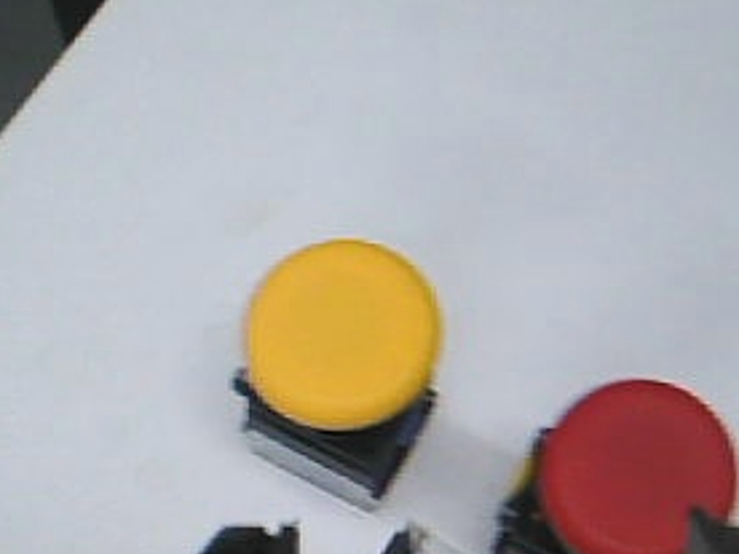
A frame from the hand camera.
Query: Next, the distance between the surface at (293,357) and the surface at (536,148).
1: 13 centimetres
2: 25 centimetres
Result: 1
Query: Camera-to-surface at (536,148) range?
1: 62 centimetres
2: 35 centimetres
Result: 2
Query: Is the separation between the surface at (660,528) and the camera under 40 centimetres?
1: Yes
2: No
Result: 1
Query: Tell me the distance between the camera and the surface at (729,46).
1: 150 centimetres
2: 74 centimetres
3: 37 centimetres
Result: 3
